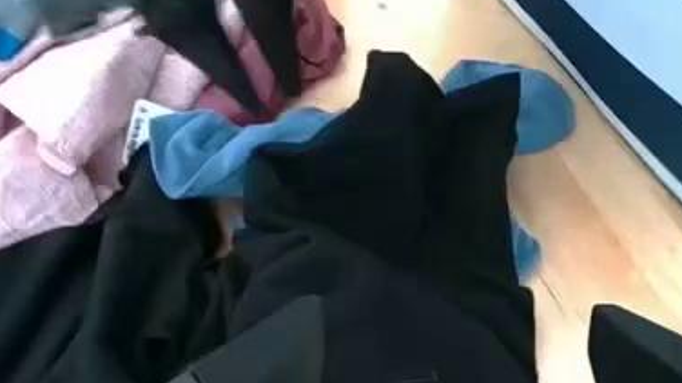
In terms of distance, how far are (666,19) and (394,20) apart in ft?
0.828

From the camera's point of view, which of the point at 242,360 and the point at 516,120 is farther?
the point at 516,120

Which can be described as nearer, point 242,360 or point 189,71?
point 242,360

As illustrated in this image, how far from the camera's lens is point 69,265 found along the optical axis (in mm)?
368

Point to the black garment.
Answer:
[403,258]

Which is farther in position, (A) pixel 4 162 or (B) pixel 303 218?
(A) pixel 4 162

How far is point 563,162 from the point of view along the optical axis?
0.372 metres

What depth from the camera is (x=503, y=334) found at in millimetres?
296

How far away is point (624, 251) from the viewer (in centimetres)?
33.1

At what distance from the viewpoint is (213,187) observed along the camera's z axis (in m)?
0.349

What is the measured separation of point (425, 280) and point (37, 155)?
27.0 cm

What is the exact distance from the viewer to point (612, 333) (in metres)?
0.091

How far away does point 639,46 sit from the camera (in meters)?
0.284

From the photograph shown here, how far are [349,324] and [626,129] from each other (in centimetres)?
22.0

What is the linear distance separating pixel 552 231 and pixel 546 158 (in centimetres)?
5.4

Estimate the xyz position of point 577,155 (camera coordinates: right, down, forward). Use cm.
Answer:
(15.5, -2.4, 37.3)

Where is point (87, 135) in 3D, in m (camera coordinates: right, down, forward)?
(-0.162, -0.036, 0.404)

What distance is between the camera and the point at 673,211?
33.6cm
